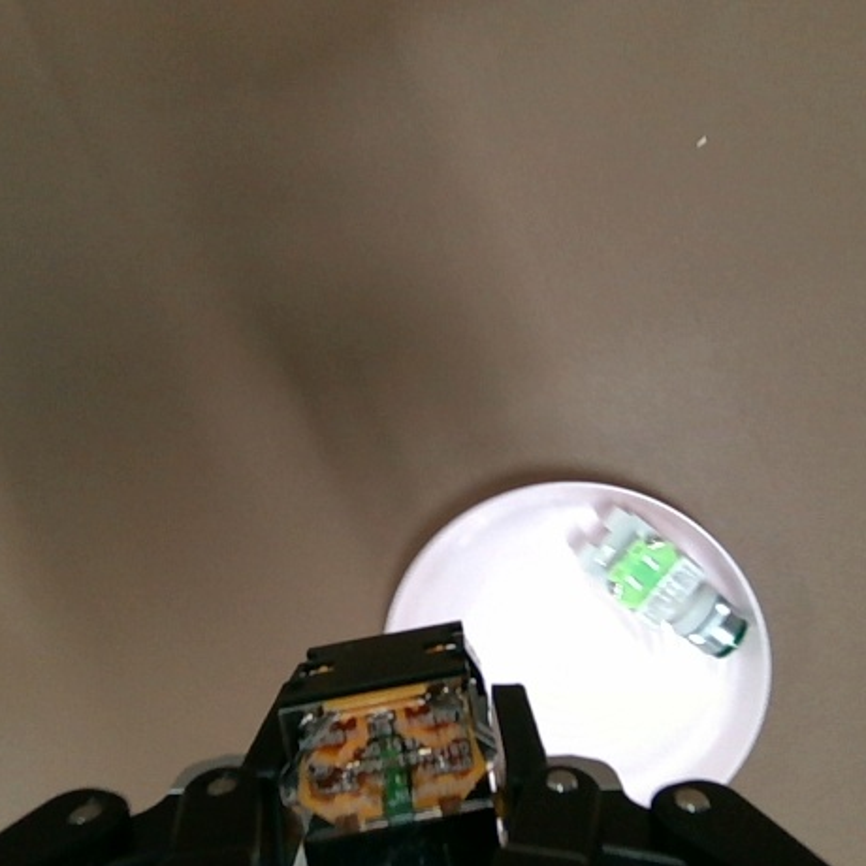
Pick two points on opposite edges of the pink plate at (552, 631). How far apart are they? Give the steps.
True size: about 17.7 cm
Opposite edges: (461, 516), (756, 738)
Apparent size = sqrt((756 - 461)^2 + (738 - 516)^2) = 369 px
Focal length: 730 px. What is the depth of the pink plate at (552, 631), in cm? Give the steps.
Distance from the camera = focal length * true size / apparent size = 730 * 17.7 / 369 = 35.0 cm
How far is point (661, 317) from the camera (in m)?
0.348
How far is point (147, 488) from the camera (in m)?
0.381
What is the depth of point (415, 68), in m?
0.346
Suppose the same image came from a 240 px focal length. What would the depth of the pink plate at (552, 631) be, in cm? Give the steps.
Distance from the camera = focal length * true size / apparent size = 240 * 17.7 / 369 = 11.5 cm
